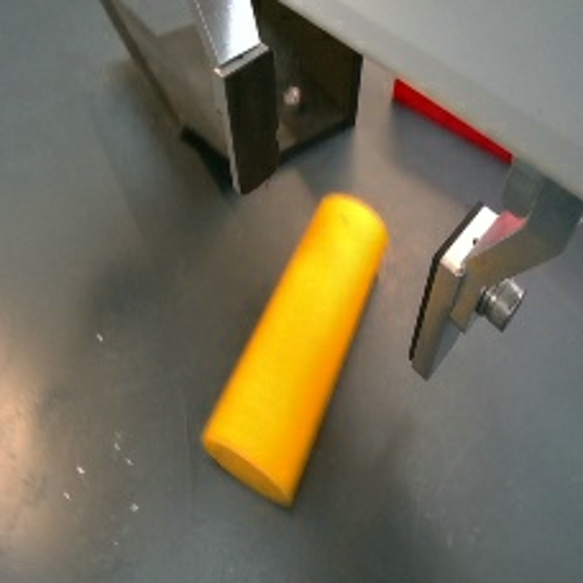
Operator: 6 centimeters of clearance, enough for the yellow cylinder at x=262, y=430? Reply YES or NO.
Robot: YES
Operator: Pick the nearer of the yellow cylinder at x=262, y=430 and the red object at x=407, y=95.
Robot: The yellow cylinder
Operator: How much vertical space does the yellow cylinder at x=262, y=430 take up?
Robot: 2.3 centimeters
